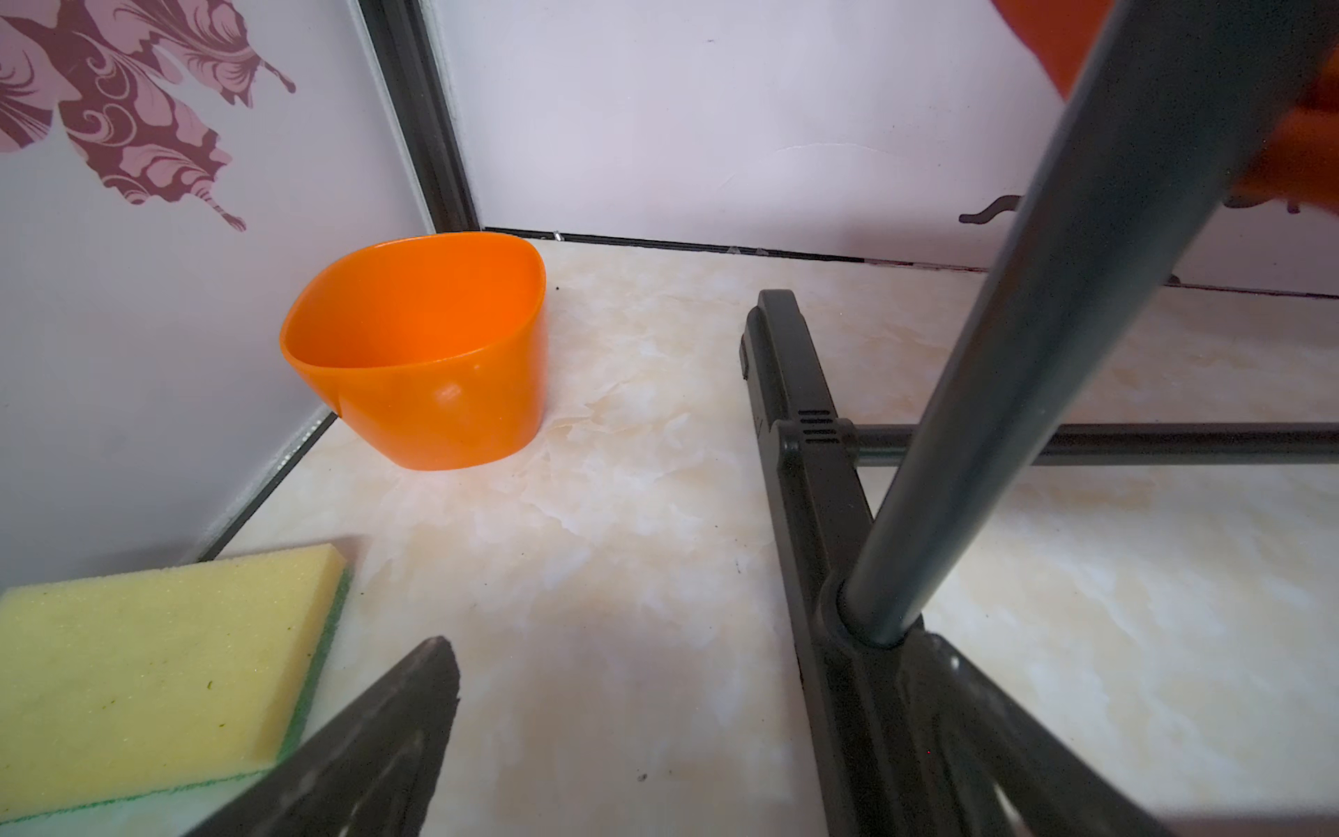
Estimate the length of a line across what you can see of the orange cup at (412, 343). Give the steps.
Physical size ~ 12.2 cm
Edge pixels: (411, 239), (415, 469)
Size in pixels = sqrt((415 - 411)**2 + (469 - 239)**2) = 230 px
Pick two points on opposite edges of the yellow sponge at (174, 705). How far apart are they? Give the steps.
Physical size ~ 7.6 cm
Edge pixels: (156, 570), (186, 785)
Size in pixels = sqrt((186 - 156)**2 + (785 - 570)**2) = 217 px
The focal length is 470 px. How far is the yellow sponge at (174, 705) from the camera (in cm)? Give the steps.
Distance from the camera = focal length * physical size / size in pixels = 470 * 7.6 / 217 = 16.5 cm
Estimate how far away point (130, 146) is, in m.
0.219
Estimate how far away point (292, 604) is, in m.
0.172
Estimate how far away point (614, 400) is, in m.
0.277
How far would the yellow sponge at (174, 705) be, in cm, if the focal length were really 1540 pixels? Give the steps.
Distance from the camera = focal length * physical size / size in pixels = 1540 * 7.6 / 217 = 53.9 cm
